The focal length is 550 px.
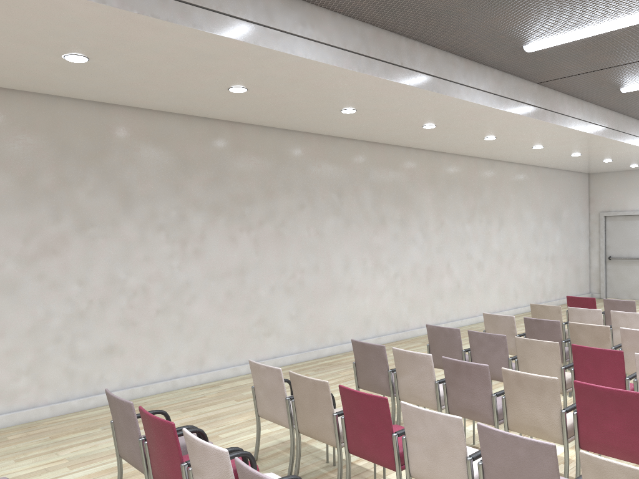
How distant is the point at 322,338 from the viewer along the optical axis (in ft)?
28.7

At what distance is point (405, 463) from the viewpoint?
11.7 ft

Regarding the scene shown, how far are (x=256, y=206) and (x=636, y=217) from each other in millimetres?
11642

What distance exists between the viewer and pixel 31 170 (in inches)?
233

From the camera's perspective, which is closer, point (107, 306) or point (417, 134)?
point (107, 306)

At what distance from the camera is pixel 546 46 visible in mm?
6045

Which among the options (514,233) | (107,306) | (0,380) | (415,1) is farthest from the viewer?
(514,233)

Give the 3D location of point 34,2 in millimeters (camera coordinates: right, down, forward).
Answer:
(-1876, -1560, 3636)

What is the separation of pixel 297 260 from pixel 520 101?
12.7 feet

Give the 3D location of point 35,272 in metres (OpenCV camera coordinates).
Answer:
(-3.05, 0.35, 5.94)

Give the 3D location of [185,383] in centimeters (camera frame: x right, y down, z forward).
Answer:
(-172, 183, 708)

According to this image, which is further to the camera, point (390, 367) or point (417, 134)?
point (417, 134)

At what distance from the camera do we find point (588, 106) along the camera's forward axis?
8.93m

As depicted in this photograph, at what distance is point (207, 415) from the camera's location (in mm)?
5981

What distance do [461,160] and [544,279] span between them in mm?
4492

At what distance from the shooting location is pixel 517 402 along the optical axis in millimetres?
4246

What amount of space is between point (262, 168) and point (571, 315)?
15.6ft

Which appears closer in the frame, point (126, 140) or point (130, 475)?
point (130, 475)

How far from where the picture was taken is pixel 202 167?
288 inches

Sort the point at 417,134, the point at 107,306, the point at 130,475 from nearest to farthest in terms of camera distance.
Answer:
the point at 130,475 → the point at 107,306 → the point at 417,134

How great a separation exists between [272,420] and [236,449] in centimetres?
123

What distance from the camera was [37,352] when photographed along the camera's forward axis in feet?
19.5

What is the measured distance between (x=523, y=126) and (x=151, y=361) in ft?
20.4
